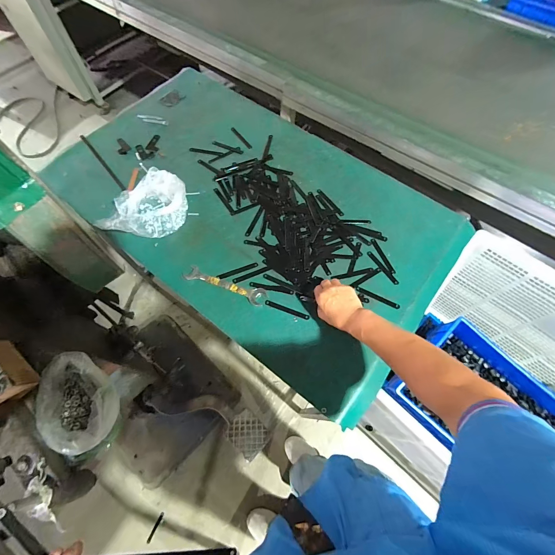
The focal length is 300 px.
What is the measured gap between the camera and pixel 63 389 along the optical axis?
53.1cm

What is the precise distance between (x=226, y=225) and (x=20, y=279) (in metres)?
0.46

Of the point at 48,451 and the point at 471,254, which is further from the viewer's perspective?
the point at 471,254

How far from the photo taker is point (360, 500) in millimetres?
392

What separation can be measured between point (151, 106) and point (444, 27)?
4.137 ft

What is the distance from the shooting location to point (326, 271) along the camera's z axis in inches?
28.08

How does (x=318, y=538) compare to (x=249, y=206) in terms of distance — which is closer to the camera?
(x=318, y=538)

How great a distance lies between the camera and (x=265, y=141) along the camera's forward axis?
892mm

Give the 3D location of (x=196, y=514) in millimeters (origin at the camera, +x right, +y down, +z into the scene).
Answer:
(-332, 964, 1225)

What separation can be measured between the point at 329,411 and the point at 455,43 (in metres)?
1.57

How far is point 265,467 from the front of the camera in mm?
1267

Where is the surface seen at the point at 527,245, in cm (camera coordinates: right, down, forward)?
(77.6, -9.8, 93.3)

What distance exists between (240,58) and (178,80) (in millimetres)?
282

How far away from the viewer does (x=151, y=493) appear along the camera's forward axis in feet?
4.07

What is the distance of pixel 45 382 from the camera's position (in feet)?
1.67

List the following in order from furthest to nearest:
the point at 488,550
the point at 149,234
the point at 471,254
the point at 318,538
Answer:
the point at 471,254
the point at 149,234
the point at 318,538
the point at 488,550

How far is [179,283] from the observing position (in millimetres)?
679

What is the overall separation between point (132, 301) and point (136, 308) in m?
0.05

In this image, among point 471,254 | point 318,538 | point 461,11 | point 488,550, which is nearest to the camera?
point 488,550

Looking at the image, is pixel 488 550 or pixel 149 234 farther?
pixel 149 234

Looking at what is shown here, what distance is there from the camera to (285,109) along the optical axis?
1111 millimetres

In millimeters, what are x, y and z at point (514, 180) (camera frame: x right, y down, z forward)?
(639, -262, 812)
